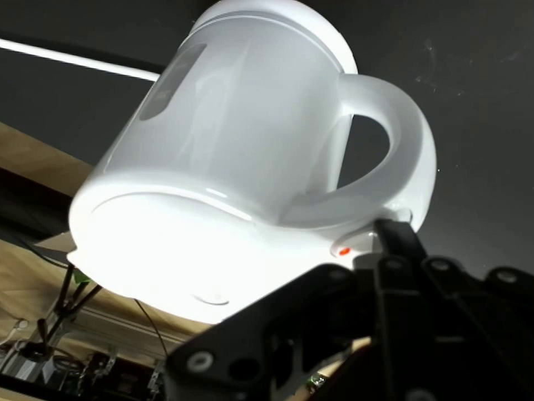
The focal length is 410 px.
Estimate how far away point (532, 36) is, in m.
0.267
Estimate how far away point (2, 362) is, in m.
2.912
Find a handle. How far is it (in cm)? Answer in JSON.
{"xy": [394, 188], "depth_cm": 17.2}
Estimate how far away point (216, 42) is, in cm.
23.4
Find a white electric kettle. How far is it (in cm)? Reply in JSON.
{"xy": [211, 212], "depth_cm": 16.9}
